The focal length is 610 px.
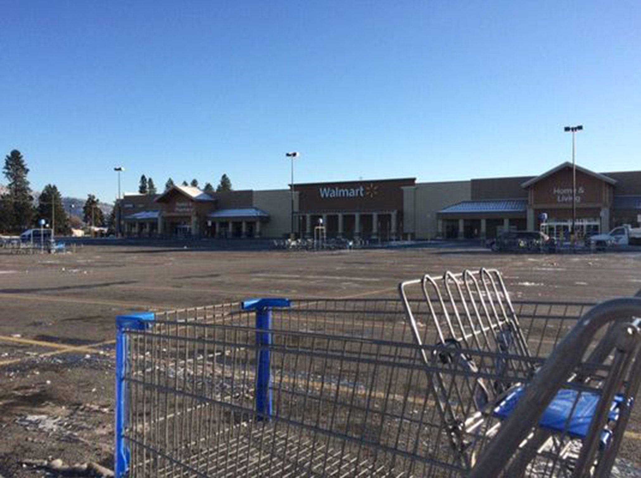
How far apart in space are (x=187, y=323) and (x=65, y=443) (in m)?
1.83

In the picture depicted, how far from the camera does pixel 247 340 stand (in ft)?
13.8

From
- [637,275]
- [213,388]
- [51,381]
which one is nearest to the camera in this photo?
[213,388]

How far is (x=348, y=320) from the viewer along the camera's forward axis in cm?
895

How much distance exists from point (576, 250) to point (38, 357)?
38936mm

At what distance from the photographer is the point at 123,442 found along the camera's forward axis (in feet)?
11.3

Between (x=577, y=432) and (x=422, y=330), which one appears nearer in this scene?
(x=577, y=432)

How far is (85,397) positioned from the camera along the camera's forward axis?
5.41 meters

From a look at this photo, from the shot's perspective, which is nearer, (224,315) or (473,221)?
(224,315)

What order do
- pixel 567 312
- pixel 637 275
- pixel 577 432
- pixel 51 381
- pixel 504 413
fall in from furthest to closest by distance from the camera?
pixel 637 275 → pixel 567 312 → pixel 51 381 → pixel 504 413 → pixel 577 432

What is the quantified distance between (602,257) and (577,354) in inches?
1302

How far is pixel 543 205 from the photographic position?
191 ft

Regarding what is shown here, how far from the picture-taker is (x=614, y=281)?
17.1 m

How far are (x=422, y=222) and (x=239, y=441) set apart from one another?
214ft

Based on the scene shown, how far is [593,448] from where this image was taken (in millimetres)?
1682

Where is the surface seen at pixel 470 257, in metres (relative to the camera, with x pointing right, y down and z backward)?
(7.87, 0.96, -31.88)

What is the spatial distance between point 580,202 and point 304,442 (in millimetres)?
58451

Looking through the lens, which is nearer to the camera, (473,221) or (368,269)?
(368,269)

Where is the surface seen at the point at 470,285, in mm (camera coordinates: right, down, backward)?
(2424, 756, -9797)

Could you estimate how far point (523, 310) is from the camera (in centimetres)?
991

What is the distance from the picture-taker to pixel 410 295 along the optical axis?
13.6 meters

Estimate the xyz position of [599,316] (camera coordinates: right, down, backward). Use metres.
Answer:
(0.73, 0.20, -1.60)

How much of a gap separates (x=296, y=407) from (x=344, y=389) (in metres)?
0.49
